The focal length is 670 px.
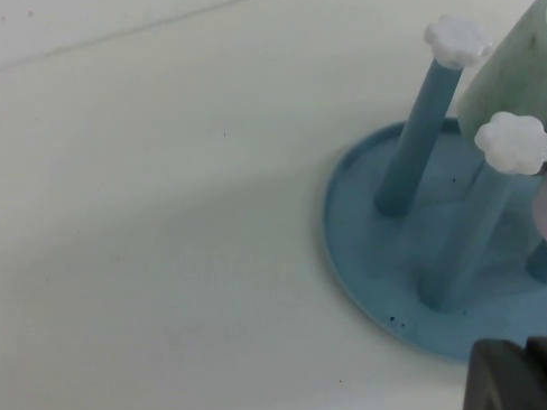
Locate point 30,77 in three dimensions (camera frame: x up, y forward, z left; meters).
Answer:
(0.102, 0.543, 0.195)

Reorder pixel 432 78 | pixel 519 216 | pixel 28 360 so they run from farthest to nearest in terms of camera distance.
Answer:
pixel 519 216 → pixel 28 360 → pixel 432 78

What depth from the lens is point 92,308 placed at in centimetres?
41.6

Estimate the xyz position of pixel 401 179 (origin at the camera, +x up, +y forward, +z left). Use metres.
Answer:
(0.015, 0.416, -0.078)

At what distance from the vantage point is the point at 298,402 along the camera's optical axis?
383 millimetres

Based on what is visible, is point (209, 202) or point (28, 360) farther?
point (209, 202)

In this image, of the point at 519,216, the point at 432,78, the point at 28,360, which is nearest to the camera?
the point at 432,78

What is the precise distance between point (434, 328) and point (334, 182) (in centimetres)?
12.2

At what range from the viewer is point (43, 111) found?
52.1 cm

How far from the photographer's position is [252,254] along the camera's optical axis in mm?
446

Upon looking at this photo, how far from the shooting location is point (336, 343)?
0.406m

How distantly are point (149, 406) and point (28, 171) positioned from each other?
202 millimetres

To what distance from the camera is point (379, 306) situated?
0.412 metres

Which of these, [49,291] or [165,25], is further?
[165,25]

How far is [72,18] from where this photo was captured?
539 mm

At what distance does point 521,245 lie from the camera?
0.451 meters

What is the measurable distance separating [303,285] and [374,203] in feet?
0.250

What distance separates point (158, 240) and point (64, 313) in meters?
0.077

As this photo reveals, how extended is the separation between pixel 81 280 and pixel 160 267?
5.1 cm

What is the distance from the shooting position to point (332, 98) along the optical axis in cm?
54.2

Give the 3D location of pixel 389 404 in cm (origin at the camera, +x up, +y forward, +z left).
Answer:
(-11.3, 38.1, -6.5)

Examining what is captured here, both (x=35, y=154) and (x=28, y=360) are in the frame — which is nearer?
(x=28, y=360)

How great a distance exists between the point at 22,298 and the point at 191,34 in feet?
0.911
